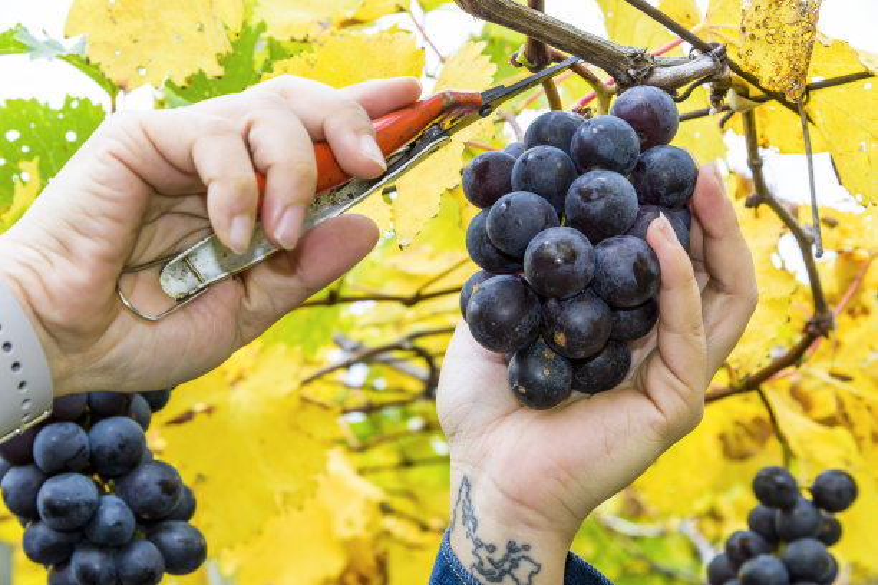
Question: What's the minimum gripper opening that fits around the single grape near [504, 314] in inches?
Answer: 1.0 inches

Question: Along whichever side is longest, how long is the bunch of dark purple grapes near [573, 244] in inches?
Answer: 4.6 inches

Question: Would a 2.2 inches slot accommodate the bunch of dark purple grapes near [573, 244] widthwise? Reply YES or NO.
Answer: NO

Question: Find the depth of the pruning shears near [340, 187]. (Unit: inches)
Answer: 17.7 inches

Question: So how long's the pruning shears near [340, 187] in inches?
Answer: 7.3 inches

